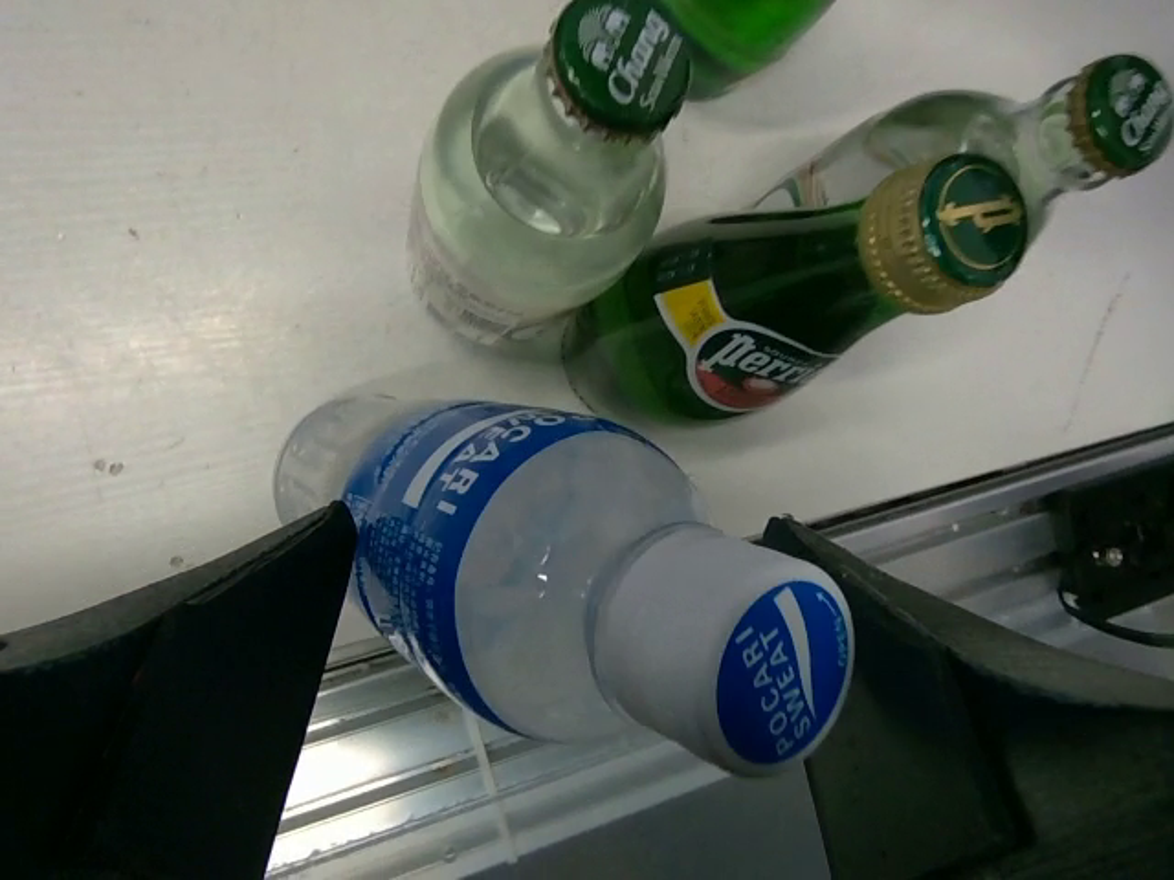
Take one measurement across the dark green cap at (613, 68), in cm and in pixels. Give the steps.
Physical size ≈ 2.6 cm
Edges: (553, 68), (690, 68)
Size in the image = 690 - 553 = 137 px
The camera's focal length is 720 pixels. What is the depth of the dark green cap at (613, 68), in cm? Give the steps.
Distance from the camera = focal length · physical size / size in the image = 720 · 2.6 / 137 = 13.7 cm
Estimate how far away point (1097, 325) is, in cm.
37.6
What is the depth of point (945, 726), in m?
0.076
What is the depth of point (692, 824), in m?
0.307
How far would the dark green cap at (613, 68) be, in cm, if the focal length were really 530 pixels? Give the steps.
Distance from the camera = focal length · physical size / size in the image = 530 · 2.6 / 137 = 10.1 cm
